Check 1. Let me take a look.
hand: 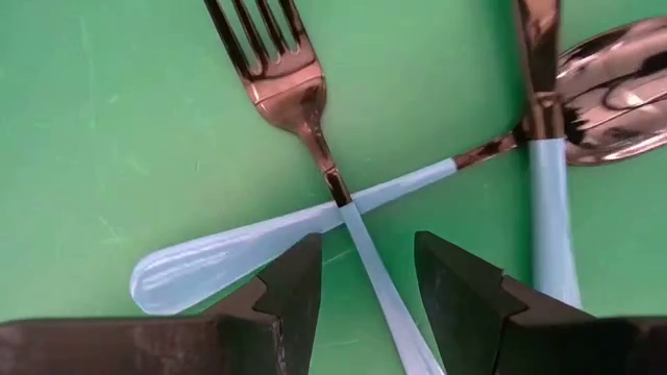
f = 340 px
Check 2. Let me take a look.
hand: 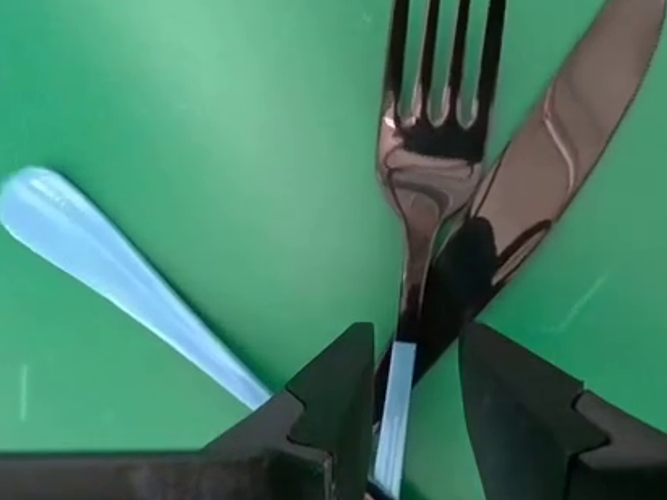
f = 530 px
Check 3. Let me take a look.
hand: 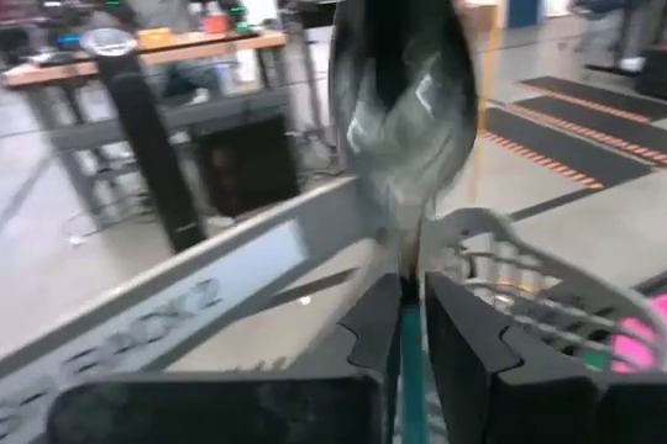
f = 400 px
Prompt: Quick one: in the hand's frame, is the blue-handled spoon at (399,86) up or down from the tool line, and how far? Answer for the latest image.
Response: up: 0.054 m

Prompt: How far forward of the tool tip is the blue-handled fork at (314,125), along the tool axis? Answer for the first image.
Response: 0.012 m

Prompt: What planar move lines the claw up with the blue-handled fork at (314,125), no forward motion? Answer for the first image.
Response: left: 0.017 m, then up: 0.038 m

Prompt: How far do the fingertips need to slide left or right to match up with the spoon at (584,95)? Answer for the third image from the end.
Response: right: 0.067 m

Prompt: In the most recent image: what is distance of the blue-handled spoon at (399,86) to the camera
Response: 0.111 m

